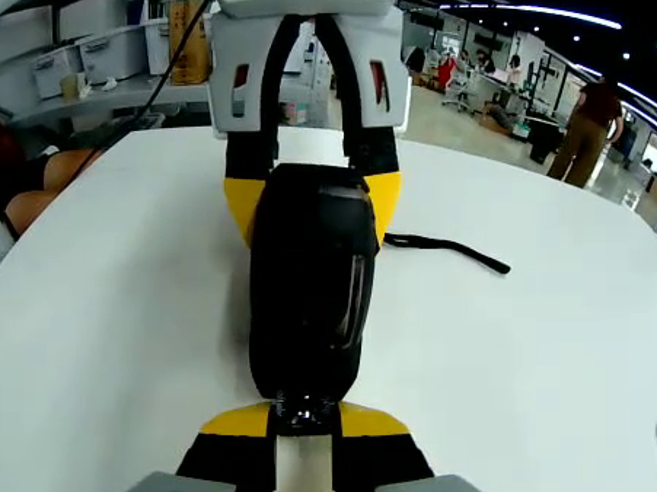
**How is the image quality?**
The image is somewhat soft and low in resolution, with the background less clear than the table.

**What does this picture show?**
It shows a gripper holding a black object above a white table in an office-like room.

**Measure the width of the case at [311, 278] from the image. No need to be exact.**
4 centimetres

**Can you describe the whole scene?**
A gripper with black and yellow fingertips holds a black, rounded object over a white table, with a thin black strap lying to the right. Another pair of black and yellow tips is at the bottom of the view. Behind the table is a busy indoor workspace with storage bins on a shelf at left and people in the background at right.

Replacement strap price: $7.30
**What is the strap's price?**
$7.30

